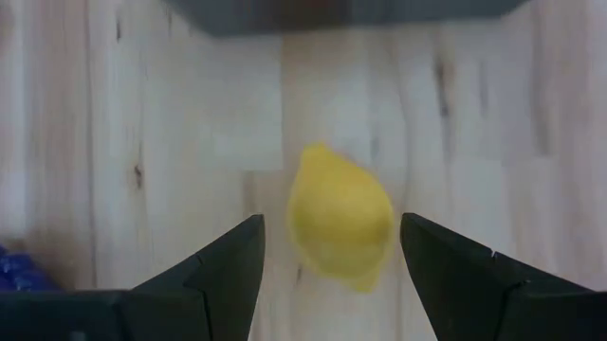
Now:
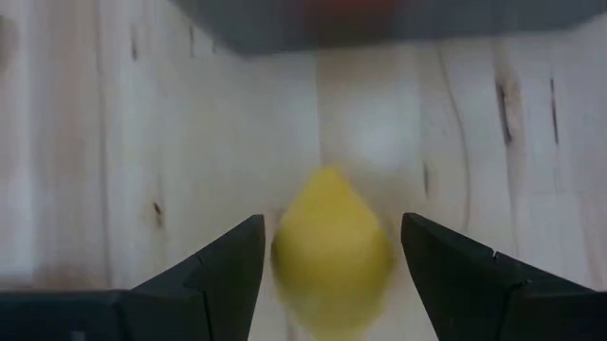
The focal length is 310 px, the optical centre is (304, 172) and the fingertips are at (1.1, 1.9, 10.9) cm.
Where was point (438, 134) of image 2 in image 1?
[386, 110]
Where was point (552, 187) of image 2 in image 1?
[480, 153]
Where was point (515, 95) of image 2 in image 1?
[450, 76]
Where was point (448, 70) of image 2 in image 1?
[395, 53]
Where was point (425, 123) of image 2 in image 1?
[375, 100]
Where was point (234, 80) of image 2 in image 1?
[208, 61]
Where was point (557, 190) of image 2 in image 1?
[484, 157]
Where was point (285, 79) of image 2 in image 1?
[254, 60]
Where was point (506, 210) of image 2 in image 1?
[442, 173]
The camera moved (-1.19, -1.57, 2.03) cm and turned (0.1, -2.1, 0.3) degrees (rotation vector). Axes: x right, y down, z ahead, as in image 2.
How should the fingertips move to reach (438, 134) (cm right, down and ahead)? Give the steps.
Match in image 1: (386, 110)
Lens distortion: small
Without the rotation = (386, 110) rotated by (-0.1, 2.1, -0.3) degrees = (398, 109)
Shift in x = 398 - 438 = -40 px
Pixels from centre = 398 - 304 = 94 px
Depth = (focal length * move right - pixels from centre * move ahead) / shift = (310 * (-1.19) - 94 * 2.03) / (-40) = (-368.9 - 190.82) / (-40) = -559.72 / (-40) = 14.0 cm
Right of the camera = (x - centre x) * depth / focal length = (438 - 304) * 14.0 / 310 = 6.1 cm
Down from the camera = (y - centre y) * depth / focal length = (134 - 172) * 14.0 / 310 = -1.7 cm
From the fingertips = (right, down, depth) - fingertips = (6.1, -1.7, 14.0) - (1.1, 1.9, 10.9) = (5.0, -3.6, 3.1) cm
Would the fingertips close on that exact spot? no
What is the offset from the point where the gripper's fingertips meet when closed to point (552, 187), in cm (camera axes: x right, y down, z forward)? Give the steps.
Match in image 1: (480, 153)
Lens distortion: small
Without the rotation = (480, 153) rotated by (-0.1, 2.1, -0.3) degrees = (495, 152)
Shift in x = 495 - 552 = -57 px
Pixels from centre = 495 - 304 = 191 px
Depth = (focal length * move right - pixels from centre * move ahead) / shift = (310 * (-1.19) - 191 * 2.03) / (-57) = (-368.9 - 387.73) / (-57) = -756.63 / (-57) = 13.3 cm
Right of the camera ~ 10.8 cm
Down from the camera ~ 0.6 cm
From the fingertips = (right, down, depth) - fingertips = (10.8, 0.6, 13.3) - (1.1, 1.9, 10.9) = (9.7, -1.3, 2.4) cm
Would the fingertips close on that exact spot? no
